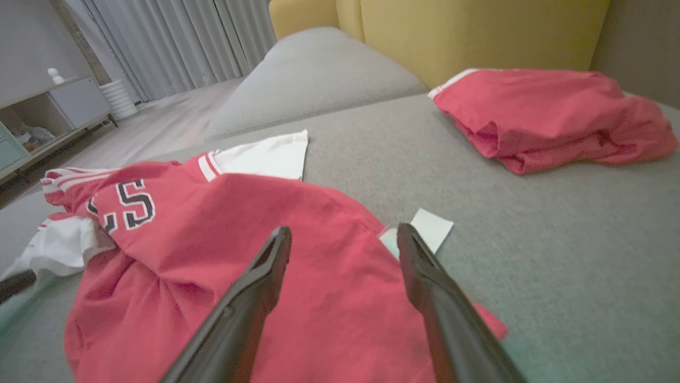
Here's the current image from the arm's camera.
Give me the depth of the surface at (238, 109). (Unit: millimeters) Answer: 631 millimeters.
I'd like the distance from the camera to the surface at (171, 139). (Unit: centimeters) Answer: 178.9 centimeters.
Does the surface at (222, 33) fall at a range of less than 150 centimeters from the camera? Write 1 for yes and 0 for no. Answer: 0
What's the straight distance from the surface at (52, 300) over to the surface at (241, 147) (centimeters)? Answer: 22.7 centimeters.
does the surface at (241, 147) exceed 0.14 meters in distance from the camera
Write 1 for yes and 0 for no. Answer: 1
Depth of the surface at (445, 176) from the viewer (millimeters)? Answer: 214 millimeters.
